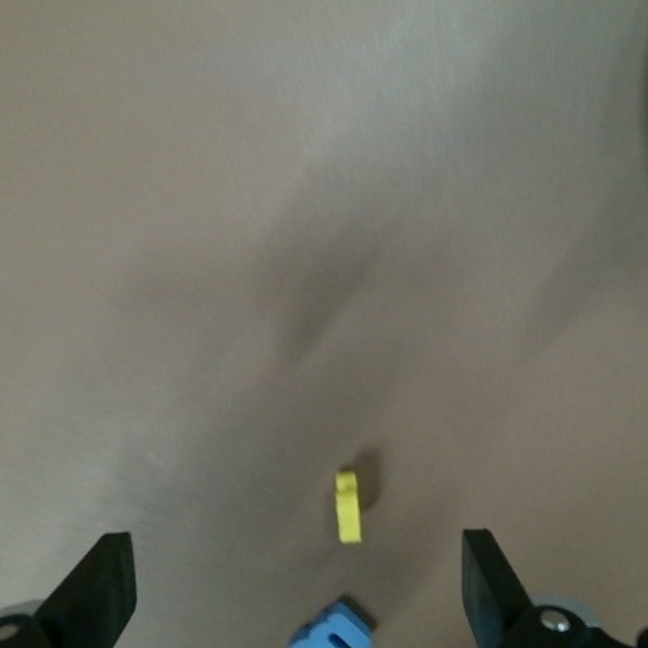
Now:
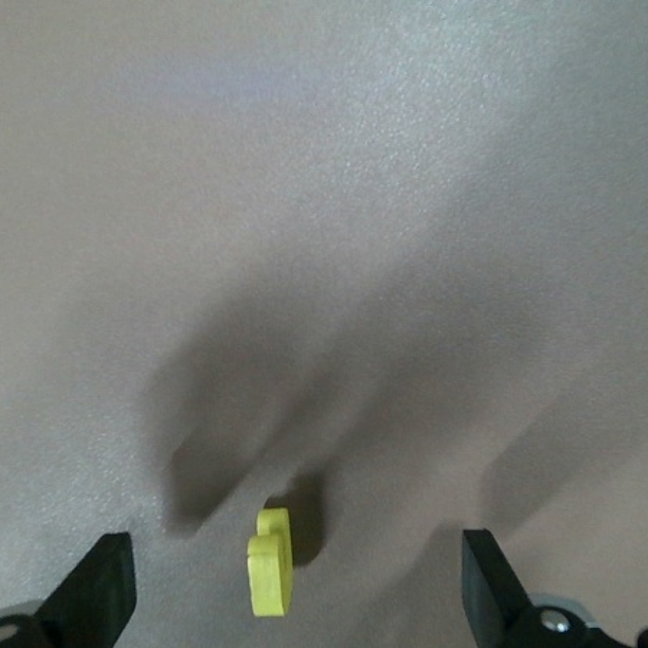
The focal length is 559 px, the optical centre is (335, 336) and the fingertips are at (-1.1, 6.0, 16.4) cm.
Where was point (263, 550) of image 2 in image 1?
[345, 498]
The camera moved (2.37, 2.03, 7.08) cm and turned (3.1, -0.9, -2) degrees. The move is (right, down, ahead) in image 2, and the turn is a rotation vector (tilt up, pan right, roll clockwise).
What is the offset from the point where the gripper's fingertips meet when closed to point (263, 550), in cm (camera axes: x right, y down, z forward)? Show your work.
In image 1: (345, 498)
Lens distortion: small
Without the rotation = (345, 498) rotated by (-3.1, 0.9, 2) degrees = (348, 532)
Disparity in x = 348 - 263 = 85 px
Pixels from centre = 348 - 335 = 13 px
Depth = (focal length * move right - pixels from centre * move ahead) / disparity = (559 * 2.37 - 13 * 7.08) / 85 = (1324.83 - 92.04) / 85 = 1232.79 / 85 = 14.5 cm
Right of the camera = (x - centre x) * depth / focal length = (263 - 335) * 14.5 / 559 = -1.9 cm
Down from the camera = (y - centre y) * depth / focal length = (550 - 336) * 14.5 / 559 = 5.6 cm
Offset = (right, down, depth) - fingertips = (-1.9, 5.6, 14.5) - (-1.1, 6.0, 16.4) = (-0.8, -0.4, -1.9) cm
Between the fingers? yes
